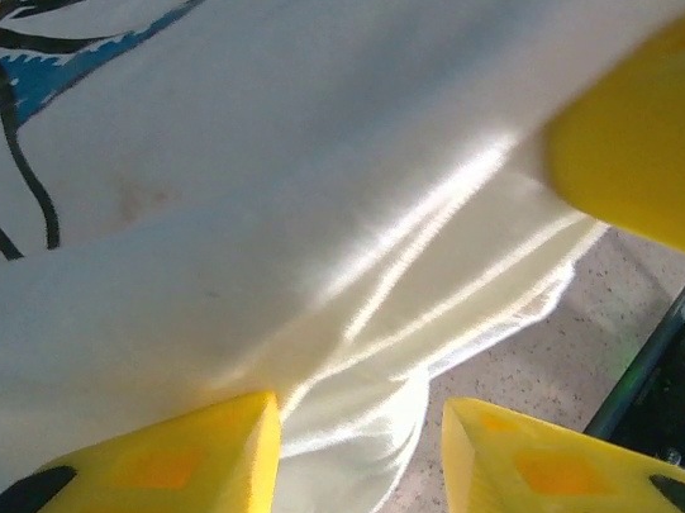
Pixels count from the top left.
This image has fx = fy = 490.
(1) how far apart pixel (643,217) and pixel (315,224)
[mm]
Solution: Around 42 millimeters
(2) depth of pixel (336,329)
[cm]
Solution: Around 8.1 centimeters
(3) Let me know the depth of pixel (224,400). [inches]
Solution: Around 3.4 inches
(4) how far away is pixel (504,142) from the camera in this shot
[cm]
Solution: Around 6.3 centimeters
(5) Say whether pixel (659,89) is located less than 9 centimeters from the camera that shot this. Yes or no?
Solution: Yes
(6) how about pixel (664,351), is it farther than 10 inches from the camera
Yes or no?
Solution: Yes
